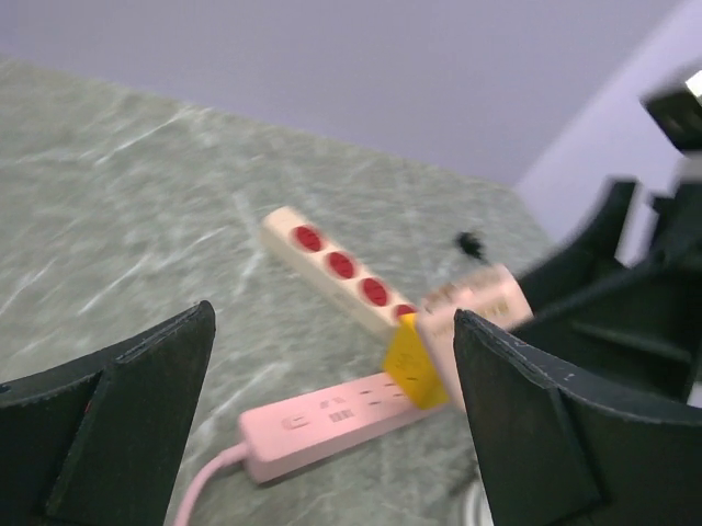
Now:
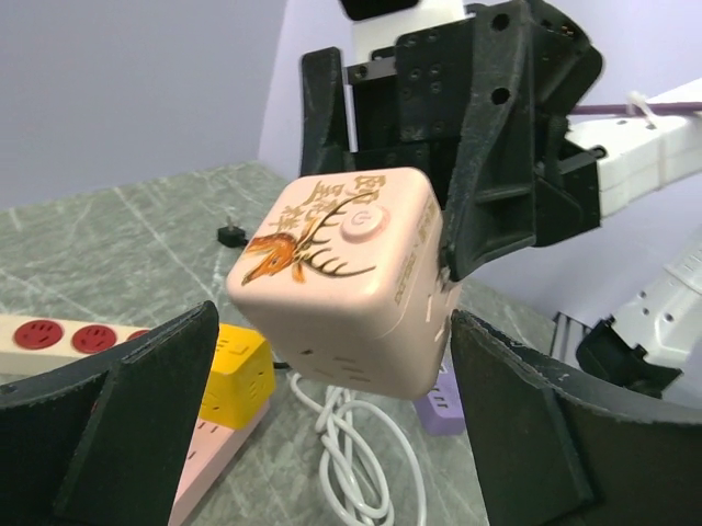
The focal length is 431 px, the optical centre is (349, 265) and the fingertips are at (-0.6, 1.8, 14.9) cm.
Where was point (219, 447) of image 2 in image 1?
[394, 414]
